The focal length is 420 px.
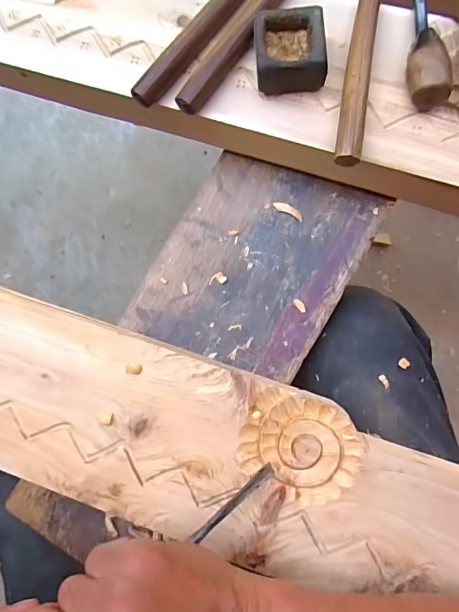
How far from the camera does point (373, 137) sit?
0.992ft

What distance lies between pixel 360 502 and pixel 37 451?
0.734 feet

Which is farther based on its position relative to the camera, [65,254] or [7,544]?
[65,254]

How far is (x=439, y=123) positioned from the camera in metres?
0.299

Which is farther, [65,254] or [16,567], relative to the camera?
[65,254]

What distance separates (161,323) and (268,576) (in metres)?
0.197

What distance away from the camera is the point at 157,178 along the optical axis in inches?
36.14

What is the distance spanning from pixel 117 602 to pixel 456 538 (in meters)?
0.212

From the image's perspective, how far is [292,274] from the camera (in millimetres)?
350

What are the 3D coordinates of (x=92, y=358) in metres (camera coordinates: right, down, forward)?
(-0.096, 0.037, 0.297)

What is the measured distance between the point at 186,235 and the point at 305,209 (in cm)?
10.3

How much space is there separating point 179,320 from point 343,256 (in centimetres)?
14.6

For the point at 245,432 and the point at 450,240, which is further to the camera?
the point at 450,240

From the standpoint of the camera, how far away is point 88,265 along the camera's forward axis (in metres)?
0.936

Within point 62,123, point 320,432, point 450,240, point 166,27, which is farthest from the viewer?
point 62,123

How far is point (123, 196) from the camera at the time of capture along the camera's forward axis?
939mm

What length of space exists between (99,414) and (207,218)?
0.587 feet

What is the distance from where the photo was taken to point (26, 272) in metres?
0.942

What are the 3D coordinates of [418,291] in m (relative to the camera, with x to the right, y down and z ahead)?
(0.394, -0.029, 0.879)

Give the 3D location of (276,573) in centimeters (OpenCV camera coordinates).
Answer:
(3.0, 17.5, 27.6)

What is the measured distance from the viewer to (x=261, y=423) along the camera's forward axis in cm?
28.8

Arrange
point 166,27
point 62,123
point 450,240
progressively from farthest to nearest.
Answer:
point 62,123
point 450,240
point 166,27

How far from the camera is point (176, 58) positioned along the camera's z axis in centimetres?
30.9
